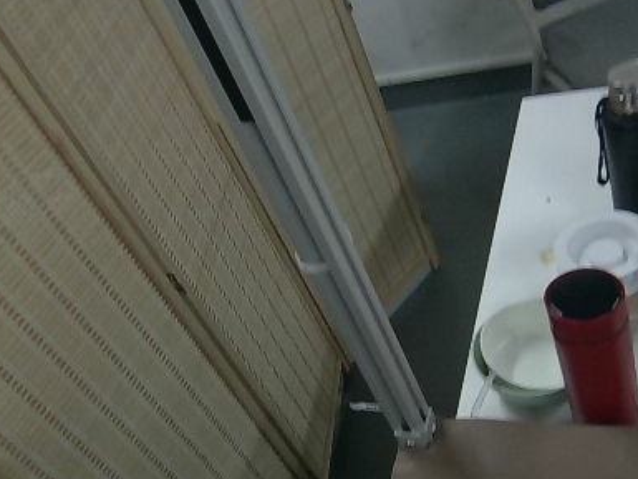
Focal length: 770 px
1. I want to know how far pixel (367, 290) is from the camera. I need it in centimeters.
Approximately 70.6 centimeters.
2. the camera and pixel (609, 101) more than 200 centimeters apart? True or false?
False.
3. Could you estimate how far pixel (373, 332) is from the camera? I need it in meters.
Maybe 0.721 meters.
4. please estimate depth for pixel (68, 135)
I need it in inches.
41.1 inches or so.
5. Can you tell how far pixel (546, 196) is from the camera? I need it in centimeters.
Approximately 107.9 centimeters.
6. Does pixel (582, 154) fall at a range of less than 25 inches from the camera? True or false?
False.
